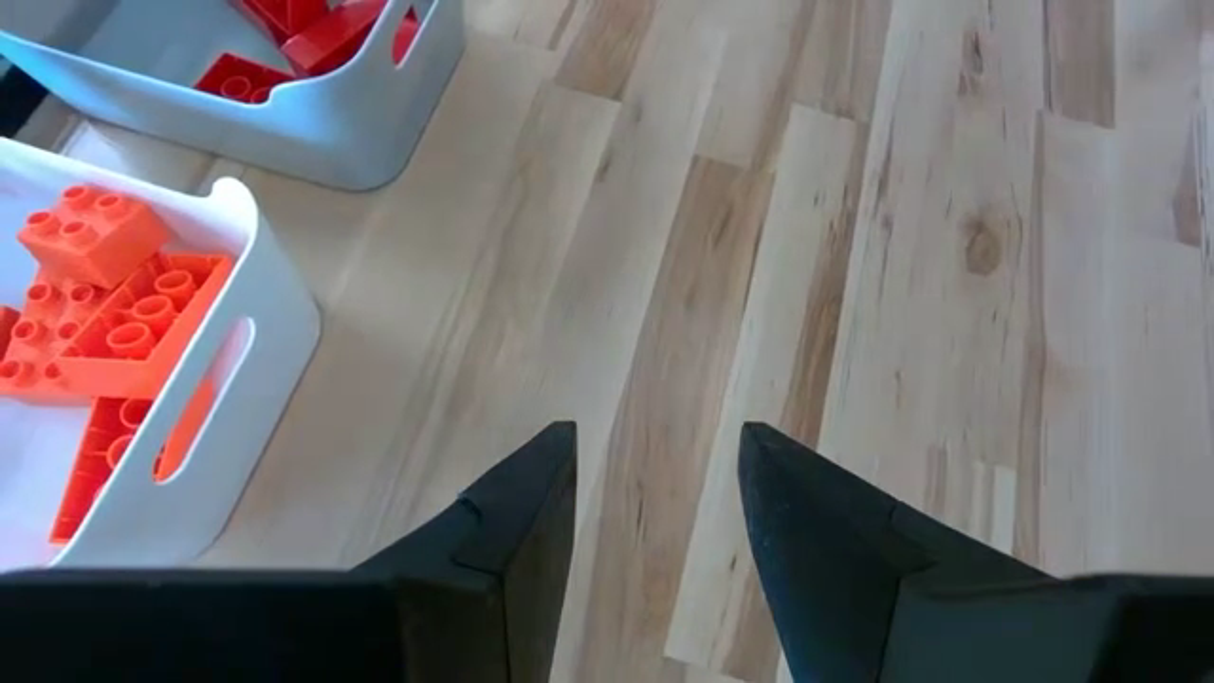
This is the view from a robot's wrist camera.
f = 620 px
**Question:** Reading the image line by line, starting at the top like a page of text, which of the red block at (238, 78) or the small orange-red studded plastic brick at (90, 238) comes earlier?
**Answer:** The red block

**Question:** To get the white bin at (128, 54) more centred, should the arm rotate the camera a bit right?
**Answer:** No

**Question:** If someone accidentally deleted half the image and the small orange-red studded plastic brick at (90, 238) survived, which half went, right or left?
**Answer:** Right

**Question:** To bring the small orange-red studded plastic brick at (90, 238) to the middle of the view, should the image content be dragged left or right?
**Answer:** Right

